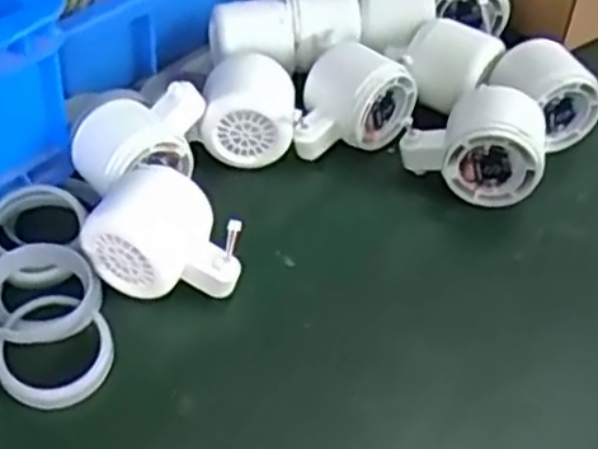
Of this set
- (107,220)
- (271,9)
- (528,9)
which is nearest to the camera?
(107,220)

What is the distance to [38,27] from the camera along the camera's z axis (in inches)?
18.28

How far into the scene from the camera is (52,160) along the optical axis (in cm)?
52.1

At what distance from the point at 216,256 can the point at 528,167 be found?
193 mm

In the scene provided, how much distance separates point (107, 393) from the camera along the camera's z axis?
419mm

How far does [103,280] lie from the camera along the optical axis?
474 mm

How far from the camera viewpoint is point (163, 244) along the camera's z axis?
448 millimetres

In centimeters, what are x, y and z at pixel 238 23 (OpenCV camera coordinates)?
(-4.3, -14.0, 59.5)

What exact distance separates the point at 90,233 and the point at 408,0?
29.5 centimetres

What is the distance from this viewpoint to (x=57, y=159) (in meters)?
0.52

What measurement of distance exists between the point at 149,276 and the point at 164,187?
1.92 inches

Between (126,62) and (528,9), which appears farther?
(528,9)

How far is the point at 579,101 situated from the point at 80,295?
13.13 inches

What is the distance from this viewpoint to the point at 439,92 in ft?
1.93

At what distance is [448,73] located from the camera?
584 mm

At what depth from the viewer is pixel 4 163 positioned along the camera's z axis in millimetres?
497

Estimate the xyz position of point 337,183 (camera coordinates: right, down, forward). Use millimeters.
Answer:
(24, -26, 555)

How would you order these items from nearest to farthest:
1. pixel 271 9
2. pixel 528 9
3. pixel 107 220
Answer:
pixel 107 220 → pixel 271 9 → pixel 528 9

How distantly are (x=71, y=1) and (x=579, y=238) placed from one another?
15.85 inches

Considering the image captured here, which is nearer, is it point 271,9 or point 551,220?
point 551,220

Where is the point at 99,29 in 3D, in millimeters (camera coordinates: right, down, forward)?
(-132, -129, 563)

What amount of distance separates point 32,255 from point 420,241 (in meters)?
0.23

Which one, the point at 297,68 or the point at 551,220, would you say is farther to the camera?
the point at 297,68
